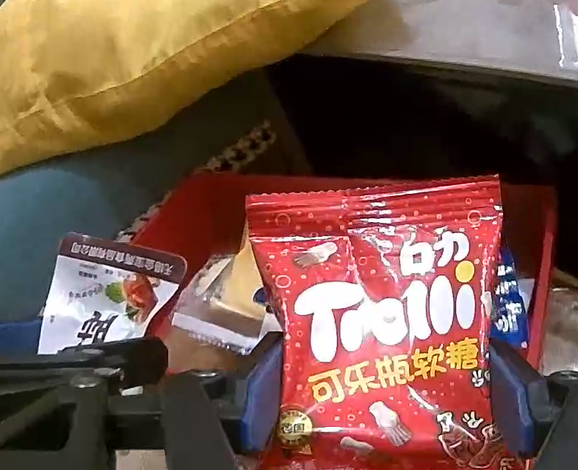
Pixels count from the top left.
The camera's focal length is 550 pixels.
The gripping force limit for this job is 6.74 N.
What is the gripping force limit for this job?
6.74 N
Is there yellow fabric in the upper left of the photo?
Yes, there is yellow fabric in the upper left.
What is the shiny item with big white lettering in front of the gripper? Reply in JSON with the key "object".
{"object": "candy bag"}
Of the spot at pixel column 145, row 296 and the red glossy plastic candy bag at column 389, row 334, which sits deeper in the scene?
the spot at pixel column 145, row 296
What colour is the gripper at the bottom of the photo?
The gripper is black.
